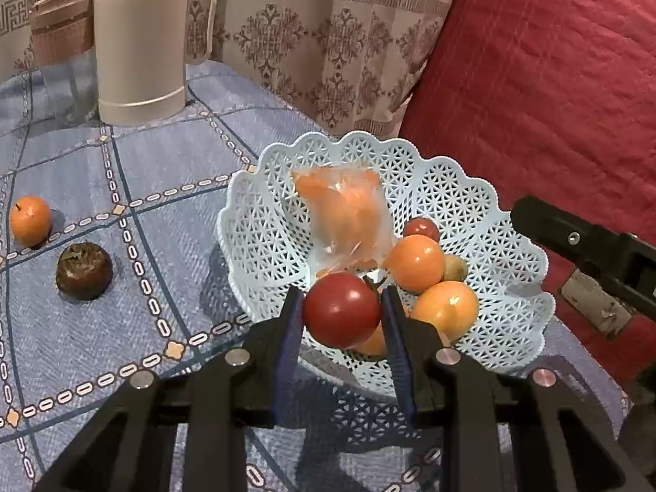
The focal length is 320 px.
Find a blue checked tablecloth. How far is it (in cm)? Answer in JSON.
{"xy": [84, 365], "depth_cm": 12.5}
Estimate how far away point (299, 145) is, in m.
0.239
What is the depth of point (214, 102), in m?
0.379
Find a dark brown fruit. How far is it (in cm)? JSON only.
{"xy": [84, 271], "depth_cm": 15.1}
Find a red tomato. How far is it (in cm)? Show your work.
Pixel: (341, 309)
Edge pixels: (316, 340), (366, 282)
Size in pixels = sqrt((366 - 316)**2 + (340 - 282)**2) = 77 px
Physical size ~ 2.9 cm
Distance from the camera = focal length * physical size / size in pixels = 320 * 2.9 / 77 = 12.1 cm
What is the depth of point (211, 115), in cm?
35.2
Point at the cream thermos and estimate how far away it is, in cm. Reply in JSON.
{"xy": [141, 30], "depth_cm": 25.4}
